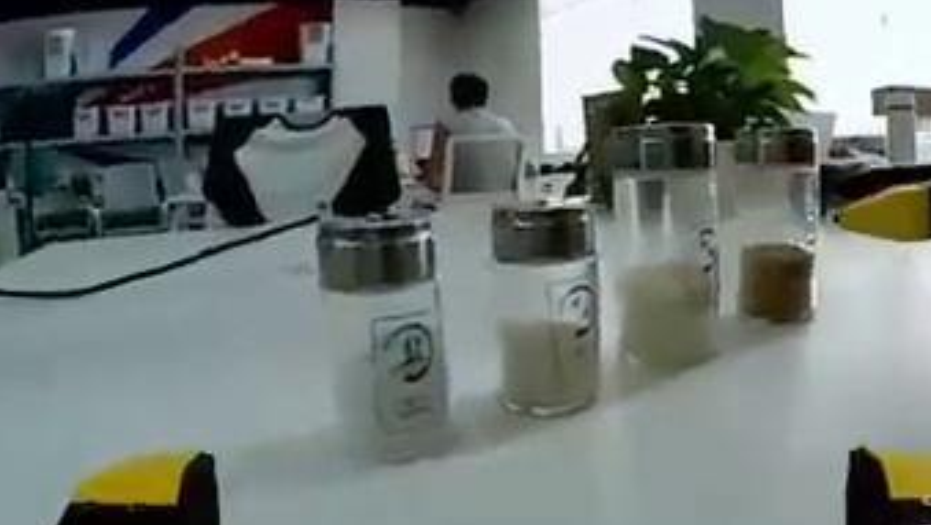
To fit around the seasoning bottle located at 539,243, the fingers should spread 4.1 cm.
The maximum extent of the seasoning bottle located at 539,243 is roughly 8.9 cm.
